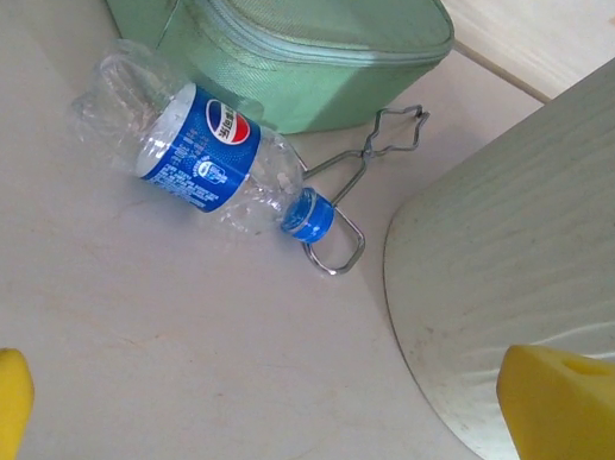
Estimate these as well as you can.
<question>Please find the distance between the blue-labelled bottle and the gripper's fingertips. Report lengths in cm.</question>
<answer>14.5</answer>
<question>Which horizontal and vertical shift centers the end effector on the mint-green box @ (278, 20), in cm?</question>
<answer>right by 0.9 / up by 5.0</answer>
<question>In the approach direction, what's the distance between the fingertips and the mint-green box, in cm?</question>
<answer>18.6</answer>
